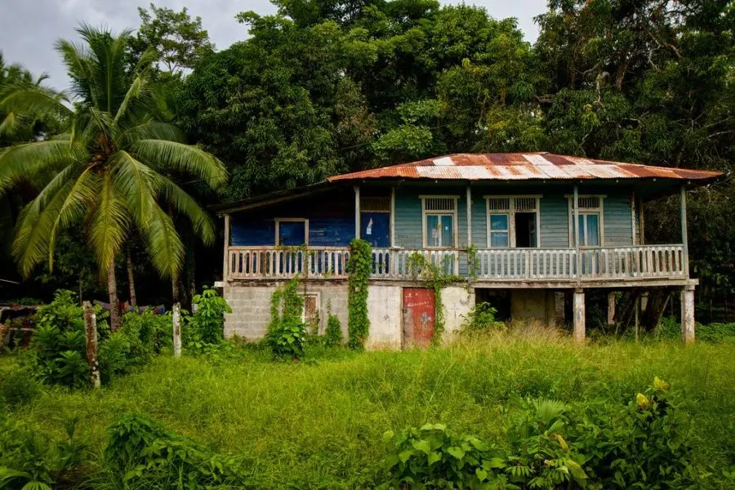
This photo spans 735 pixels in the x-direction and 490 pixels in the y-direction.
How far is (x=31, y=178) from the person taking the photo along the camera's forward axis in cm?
1666

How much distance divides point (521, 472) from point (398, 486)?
1278 mm

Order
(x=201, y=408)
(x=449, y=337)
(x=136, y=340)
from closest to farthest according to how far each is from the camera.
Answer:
(x=201, y=408)
(x=136, y=340)
(x=449, y=337)

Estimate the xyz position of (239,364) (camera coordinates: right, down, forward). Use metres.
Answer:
(-2.75, 2.58, 11.20)

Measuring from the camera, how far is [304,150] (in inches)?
682

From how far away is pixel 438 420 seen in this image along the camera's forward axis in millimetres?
7359

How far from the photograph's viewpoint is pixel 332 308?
13.6 metres

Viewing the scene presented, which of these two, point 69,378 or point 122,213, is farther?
point 122,213

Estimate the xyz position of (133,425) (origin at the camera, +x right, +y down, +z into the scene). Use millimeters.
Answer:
(-2503, 1935, 5566)

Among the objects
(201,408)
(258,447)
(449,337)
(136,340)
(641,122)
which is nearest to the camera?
(258,447)

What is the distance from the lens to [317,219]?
16.9 metres

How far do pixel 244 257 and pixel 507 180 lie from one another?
7.08 m

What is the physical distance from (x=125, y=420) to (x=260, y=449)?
5.57 feet

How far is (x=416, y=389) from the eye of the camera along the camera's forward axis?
27.7ft

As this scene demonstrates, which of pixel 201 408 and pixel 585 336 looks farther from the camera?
pixel 585 336

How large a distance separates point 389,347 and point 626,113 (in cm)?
1243

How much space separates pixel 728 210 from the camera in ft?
54.5

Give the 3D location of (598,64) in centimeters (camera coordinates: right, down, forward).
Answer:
(874, -686, 1972)

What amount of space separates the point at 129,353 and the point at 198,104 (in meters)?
10.6

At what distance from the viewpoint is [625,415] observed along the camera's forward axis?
5.71m

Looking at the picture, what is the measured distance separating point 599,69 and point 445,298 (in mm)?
12396

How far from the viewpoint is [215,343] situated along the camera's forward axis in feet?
40.9

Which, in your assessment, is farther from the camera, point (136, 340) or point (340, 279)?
point (340, 279)
